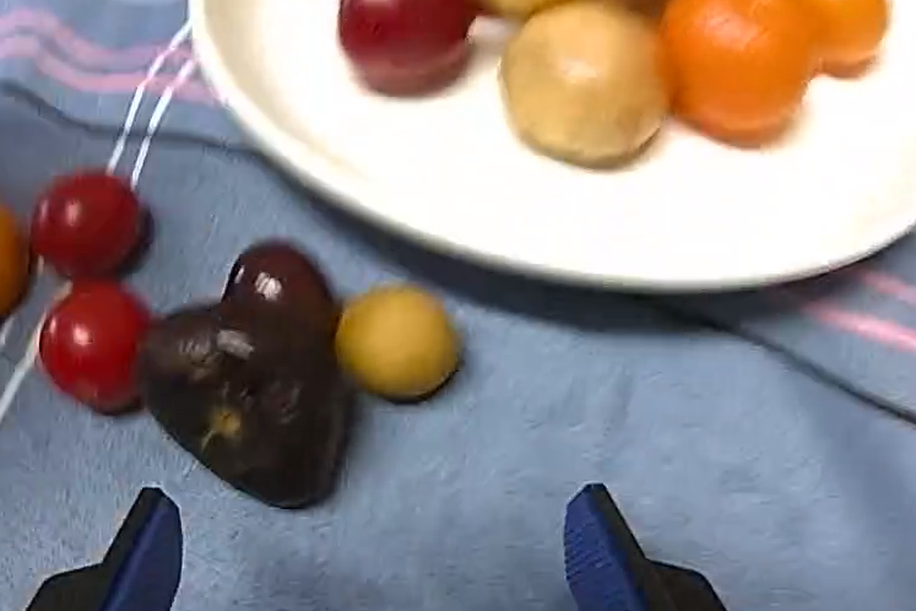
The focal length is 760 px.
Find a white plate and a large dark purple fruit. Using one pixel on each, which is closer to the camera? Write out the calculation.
White plate: pixel (881, 147), depth ≈ 17.8 cm
Large dark purple fruit: pixel (234, 379), depth ≈ 14.5 cm
Depths: 14.5 < 17.8
Closer: large dark purple fruit
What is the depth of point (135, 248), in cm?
20.6
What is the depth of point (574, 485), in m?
0.157
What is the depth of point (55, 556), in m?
0.164
